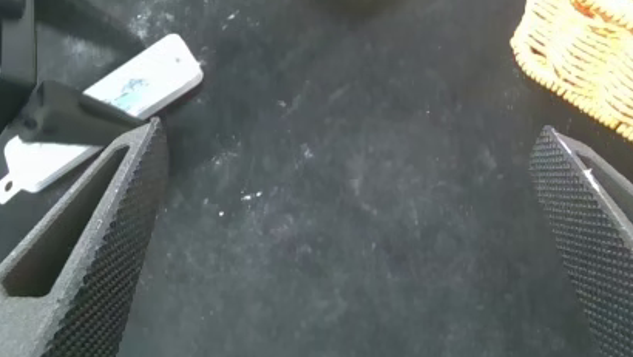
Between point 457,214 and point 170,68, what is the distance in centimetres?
18.4

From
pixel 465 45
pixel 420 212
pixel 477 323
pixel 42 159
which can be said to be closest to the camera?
pixel 477 323

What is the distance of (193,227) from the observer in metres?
0.262

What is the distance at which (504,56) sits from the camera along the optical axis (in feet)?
0.851

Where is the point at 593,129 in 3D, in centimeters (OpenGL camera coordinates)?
(12.9, 2.3, -23.3)

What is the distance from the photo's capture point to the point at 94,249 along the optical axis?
8.7 cm

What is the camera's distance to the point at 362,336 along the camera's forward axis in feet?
0.725

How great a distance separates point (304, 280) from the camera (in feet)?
0.777

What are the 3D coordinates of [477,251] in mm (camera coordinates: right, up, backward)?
(72, -32, -224)

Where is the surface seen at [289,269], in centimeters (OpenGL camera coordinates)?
(-1.3, -4.3, -24.1)

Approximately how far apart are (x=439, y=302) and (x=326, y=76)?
135mm

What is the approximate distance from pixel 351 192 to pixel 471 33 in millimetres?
110

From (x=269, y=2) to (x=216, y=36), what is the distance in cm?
4.0

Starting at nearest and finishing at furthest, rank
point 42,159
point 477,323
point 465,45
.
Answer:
point 477,323 → point 465,45 → point 42,159

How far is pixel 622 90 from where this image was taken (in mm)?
207

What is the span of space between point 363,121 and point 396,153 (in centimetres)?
2.6

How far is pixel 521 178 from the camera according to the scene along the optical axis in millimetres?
232

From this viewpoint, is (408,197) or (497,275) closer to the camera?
(497,275)

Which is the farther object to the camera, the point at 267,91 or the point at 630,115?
the point at 267,91

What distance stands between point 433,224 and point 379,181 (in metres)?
0.034

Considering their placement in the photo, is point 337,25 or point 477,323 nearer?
point 477,323

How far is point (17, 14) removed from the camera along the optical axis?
224mm

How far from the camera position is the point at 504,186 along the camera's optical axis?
0.232 metres
